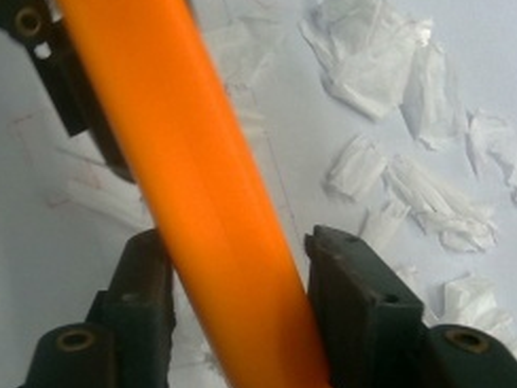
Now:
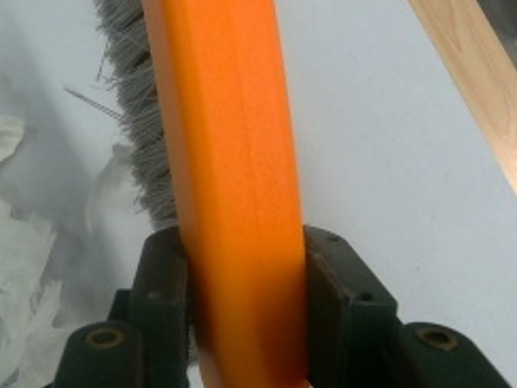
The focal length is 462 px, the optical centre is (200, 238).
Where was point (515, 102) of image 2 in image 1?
out of view
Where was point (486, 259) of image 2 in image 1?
out of view
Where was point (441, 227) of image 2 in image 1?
out of view
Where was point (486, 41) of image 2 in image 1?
out of view
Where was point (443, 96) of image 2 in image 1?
out of view
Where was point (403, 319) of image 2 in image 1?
out of view
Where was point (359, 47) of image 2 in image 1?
out of view
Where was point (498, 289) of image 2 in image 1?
out of view
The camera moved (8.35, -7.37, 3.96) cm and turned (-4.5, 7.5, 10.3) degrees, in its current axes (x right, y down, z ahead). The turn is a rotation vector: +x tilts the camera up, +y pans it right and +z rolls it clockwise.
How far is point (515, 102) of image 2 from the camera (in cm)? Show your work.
In image 1: out of view, so can't triangulate
Estimated depth ≈ 34.7 cm
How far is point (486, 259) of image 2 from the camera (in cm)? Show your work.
In image 1: out of view, so can't triangulate
Estimated depth ≈ 27.1 cm
